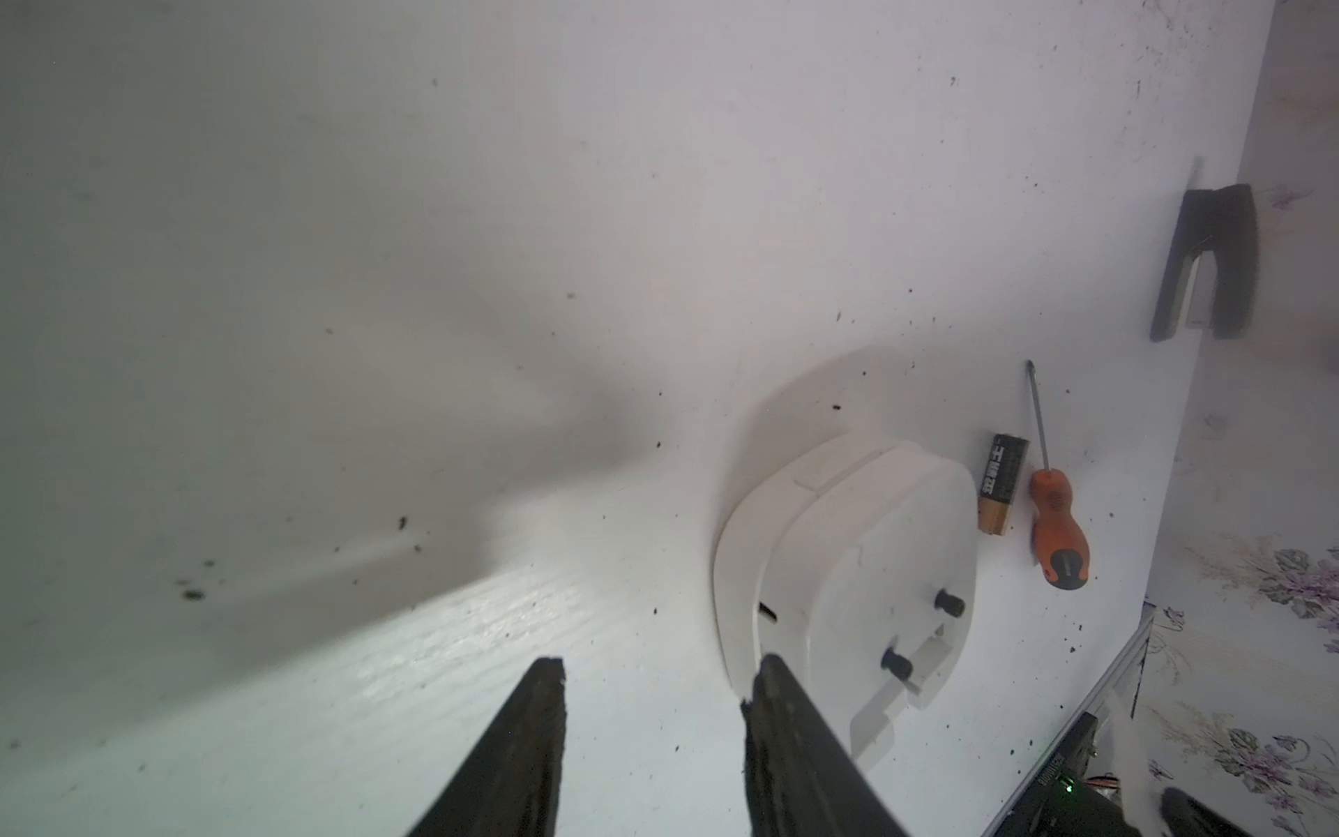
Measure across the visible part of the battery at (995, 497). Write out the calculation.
Actual size ~ 4.9 cm
Opposite edges: (986, 532), (1012, 436)
Apparent size = sqrt((1012 - 986)**2 + (532 - 436)**2) = 99 px
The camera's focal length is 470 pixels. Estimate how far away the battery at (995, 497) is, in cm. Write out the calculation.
Distance = focal length * actual size / apparent size = 470 * 4.9 / 99 = 23.3 cm
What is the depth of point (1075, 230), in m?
0.26
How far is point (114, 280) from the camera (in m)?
0.07
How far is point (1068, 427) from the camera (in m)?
0.31
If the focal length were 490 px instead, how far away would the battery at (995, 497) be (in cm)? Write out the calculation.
Distance = focal length * actual size / apparent size = 490 * 4.9 / 99 = 24.3 cm
